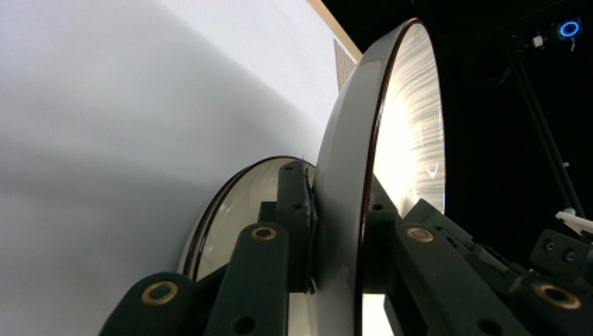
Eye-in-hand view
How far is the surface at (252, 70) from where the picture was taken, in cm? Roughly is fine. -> It's about 27 centimeters away.
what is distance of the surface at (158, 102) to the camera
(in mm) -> Roughly 183 millimeters from the viewpoint.
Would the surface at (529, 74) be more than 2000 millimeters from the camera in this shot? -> Nope.
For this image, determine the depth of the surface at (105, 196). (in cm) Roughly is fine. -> 15 centimeters from the camera.
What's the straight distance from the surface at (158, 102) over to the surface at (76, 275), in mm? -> Straight line: 101 millimeters.
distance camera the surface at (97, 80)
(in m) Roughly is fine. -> I'd estimate 0.16 meters.
